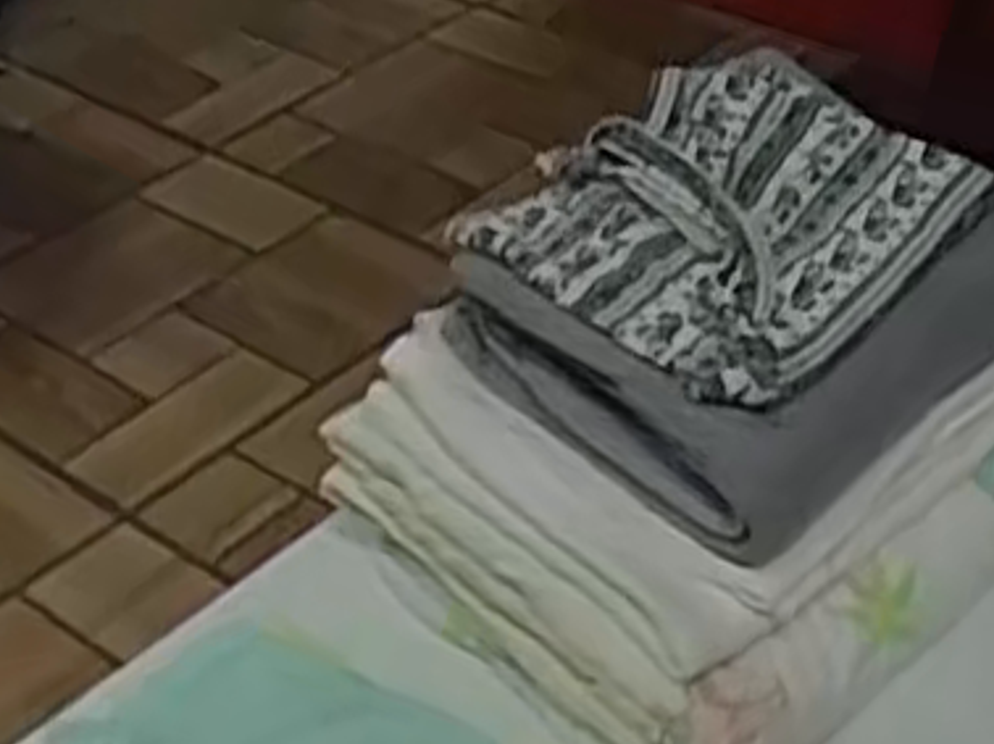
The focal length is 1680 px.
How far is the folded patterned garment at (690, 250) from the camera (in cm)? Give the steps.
Edges: (453, 243), (993, 178)
Actual size ≈ 22.5 cm
Size in the image = √((993 - 453)² + (243 - 178)²) = 544 px
Distance from the camera = focal length · actual size / size in the image = 1680 · 22.5 / 544 = 69.5 cm
